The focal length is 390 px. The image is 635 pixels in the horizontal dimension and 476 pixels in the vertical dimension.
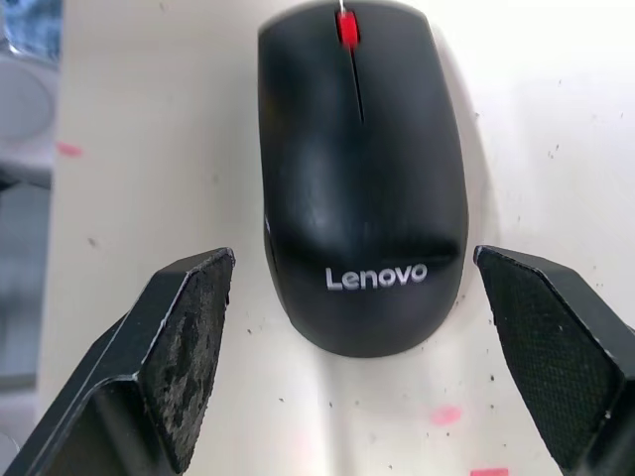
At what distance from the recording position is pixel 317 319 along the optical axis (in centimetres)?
10.8

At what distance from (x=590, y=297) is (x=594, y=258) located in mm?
69

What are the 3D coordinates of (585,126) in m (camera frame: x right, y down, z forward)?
(0.092, -0.036, 0.135)

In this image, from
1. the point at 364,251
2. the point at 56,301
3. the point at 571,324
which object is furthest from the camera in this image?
the point at 56,301

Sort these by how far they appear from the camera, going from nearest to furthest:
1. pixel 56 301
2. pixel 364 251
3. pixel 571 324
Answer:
pixel 571 324
pixel 364 251
pixel 56 301

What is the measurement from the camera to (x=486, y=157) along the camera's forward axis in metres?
0.133

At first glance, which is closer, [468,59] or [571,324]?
[571,324]

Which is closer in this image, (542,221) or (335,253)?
(335,253)

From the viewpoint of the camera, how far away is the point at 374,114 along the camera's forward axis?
11.2cm

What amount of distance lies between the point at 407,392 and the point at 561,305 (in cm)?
6.3

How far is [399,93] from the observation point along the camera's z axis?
118 mm

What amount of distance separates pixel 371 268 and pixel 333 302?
1.4 cm

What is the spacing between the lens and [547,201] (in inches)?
5.05

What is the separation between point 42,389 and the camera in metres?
0.116

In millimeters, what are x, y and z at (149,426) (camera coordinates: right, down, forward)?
(-26, 30, 58)

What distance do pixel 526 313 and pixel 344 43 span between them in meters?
0.092

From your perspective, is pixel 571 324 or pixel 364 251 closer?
pixel 571 324

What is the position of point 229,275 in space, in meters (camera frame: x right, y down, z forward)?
(-0.025, 0.012, 0.109)

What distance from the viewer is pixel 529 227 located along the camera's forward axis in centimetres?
12.6

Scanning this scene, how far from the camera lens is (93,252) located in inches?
4.98

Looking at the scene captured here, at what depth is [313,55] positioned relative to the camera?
0.394ft

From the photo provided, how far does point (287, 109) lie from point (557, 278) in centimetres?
8.3

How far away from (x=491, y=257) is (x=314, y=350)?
0.192 ft
